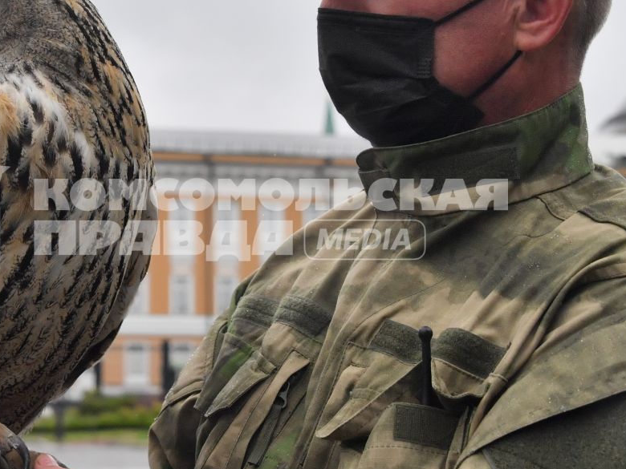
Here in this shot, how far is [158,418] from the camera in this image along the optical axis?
257 centimetres

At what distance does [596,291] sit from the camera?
1796 mm

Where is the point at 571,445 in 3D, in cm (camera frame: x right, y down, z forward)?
(31, 25, 164)

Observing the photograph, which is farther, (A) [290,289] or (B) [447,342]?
(A) [290,289]

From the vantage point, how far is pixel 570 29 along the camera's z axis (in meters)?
2.06

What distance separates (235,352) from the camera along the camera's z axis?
7.62 ft

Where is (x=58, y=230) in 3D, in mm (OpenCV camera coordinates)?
(-466, -7, 2393)

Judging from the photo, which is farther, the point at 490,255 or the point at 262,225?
the point at 262,225

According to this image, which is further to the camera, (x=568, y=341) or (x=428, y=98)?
(x=428, y=98)

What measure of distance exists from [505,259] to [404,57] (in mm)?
372

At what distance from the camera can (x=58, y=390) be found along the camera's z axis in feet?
9.34

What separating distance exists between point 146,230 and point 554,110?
0.91m

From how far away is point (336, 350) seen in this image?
2.07 metres

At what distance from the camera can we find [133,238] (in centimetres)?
257

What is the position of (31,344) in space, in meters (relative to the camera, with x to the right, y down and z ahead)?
(-0.54, 0.21, 2.51)

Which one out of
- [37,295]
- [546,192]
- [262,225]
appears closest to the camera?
[546,192]

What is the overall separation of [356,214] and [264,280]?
22 cm

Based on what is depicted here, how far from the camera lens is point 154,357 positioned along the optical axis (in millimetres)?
70371

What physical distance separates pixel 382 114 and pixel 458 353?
0.48 meters

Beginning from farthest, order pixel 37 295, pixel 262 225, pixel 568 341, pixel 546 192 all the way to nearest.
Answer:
pixel 262 225
pixel 37 295
pixel 546 192
pixel 568 341

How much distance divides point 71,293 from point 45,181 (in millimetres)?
240

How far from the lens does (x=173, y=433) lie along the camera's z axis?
8.07 ft

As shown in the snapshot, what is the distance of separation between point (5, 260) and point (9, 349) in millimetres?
198
